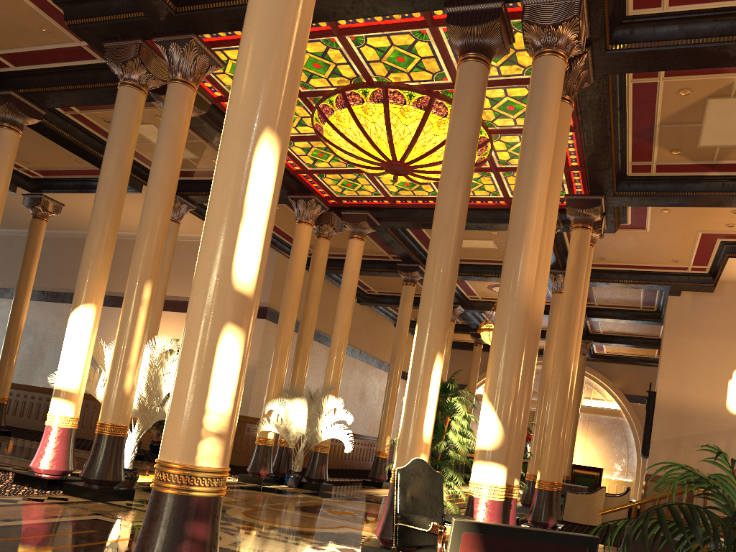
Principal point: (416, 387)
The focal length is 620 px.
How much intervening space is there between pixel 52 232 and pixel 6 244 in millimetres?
2008

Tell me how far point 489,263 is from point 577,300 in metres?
5.98

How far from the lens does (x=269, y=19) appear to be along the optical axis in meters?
3.29

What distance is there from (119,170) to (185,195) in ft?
19.3

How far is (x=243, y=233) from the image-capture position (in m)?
3.20

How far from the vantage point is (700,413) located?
15370mm

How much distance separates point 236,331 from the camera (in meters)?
3.19

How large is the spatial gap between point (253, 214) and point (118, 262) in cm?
1800

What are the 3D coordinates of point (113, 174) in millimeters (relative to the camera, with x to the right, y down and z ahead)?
(-4018, -2795, 8197)

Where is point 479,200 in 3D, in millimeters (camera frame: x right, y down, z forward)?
(1182, -3692, 12327)

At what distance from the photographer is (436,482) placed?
194 inches

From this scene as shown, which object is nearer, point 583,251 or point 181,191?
point 583,251

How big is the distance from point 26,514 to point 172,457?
3953 millimetres

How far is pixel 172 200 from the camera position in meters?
8.04

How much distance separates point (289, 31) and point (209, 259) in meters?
1.31

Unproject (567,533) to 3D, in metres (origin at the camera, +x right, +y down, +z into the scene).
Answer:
(0.63, 0.60, 2.58)

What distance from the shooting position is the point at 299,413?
12.6 meters

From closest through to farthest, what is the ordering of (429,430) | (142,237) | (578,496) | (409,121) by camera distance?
1. (429,430)
2. (142,237)
3. (409,121)
4. (578,496)

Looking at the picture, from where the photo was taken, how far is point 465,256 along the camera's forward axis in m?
16.2

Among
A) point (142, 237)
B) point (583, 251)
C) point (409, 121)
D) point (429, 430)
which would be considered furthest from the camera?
point (583, 251)

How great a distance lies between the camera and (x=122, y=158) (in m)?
8.25

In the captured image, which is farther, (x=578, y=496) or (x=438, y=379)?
(x=578, y=496)
